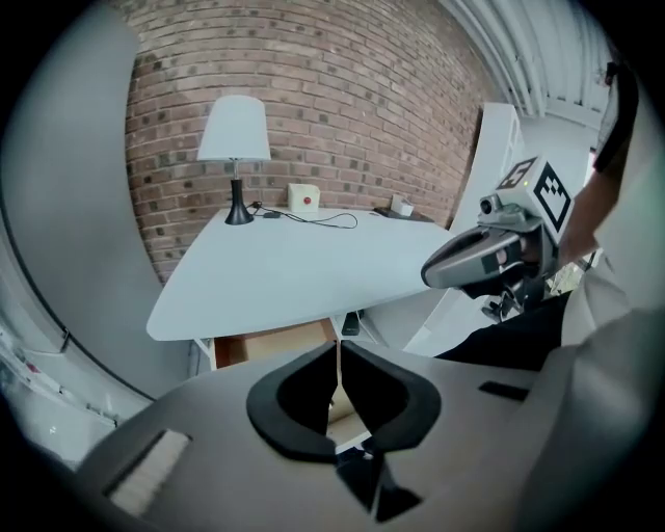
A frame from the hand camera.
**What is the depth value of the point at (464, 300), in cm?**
121.0 cm.

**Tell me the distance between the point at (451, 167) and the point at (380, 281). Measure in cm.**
133.7 cm.

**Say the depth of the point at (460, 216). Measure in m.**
1.177 m.

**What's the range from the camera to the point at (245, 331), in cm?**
17.9 cm.

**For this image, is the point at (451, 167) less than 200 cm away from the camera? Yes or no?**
Yes.

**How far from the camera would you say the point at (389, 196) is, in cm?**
89.7 cm.

